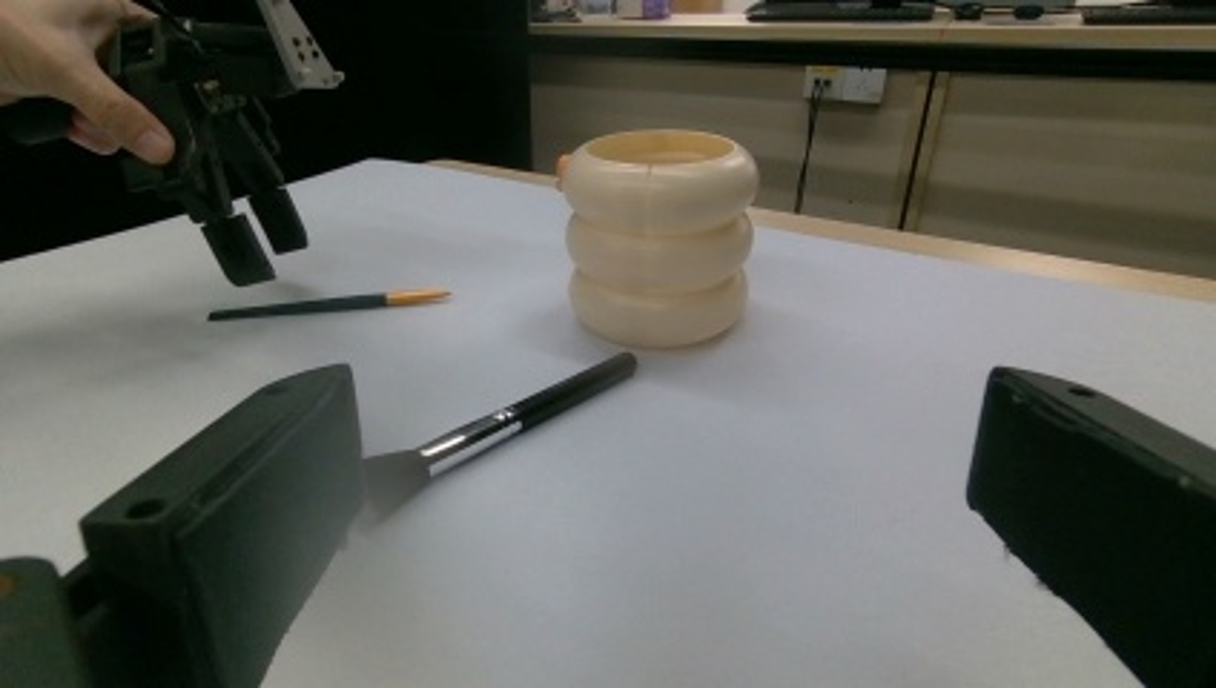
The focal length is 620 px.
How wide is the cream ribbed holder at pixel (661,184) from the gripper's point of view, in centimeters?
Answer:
Approx. 9.6 centimeters
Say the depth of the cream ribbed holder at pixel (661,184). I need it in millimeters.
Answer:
Approx. 289 millimeters
